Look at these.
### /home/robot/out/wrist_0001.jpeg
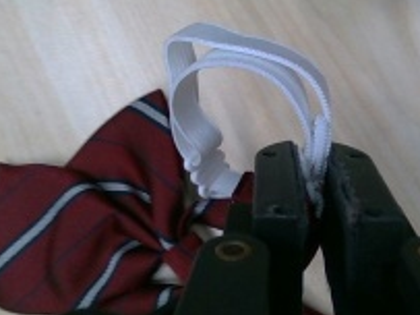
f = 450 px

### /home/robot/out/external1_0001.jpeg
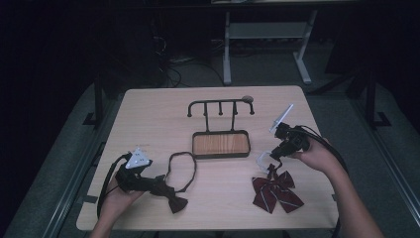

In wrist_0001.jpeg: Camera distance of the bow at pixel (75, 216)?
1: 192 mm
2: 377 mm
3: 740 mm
1: 192 mm
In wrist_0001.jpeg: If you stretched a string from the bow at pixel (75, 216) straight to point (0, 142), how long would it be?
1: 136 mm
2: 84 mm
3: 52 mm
3: 52 mm
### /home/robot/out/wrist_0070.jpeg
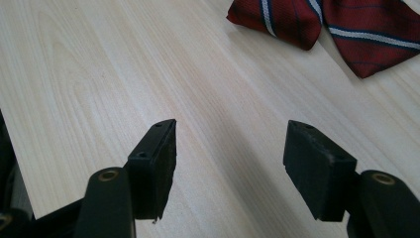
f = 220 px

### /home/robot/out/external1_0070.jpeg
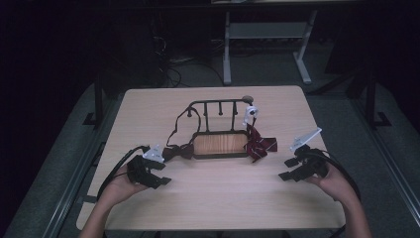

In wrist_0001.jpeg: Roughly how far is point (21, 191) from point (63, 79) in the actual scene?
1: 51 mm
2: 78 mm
1: 51 mm
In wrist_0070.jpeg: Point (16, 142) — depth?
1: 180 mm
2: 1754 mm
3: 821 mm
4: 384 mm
1: 180 mm
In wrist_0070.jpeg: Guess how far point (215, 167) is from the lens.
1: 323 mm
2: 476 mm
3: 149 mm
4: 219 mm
3: 149 mm
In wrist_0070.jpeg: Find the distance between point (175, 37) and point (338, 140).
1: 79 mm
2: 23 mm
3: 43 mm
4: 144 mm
4: 144 mm
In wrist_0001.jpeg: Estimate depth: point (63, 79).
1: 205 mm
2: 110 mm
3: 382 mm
1: 205 mm
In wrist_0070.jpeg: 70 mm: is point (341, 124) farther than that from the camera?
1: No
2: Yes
2: Yes
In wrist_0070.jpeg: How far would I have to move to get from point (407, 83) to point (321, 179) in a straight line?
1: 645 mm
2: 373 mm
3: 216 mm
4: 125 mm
4: 125 mm
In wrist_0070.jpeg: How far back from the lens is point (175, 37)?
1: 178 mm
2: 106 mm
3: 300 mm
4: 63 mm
1: 178 mm
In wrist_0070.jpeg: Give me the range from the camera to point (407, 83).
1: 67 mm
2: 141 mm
2: 141 mm
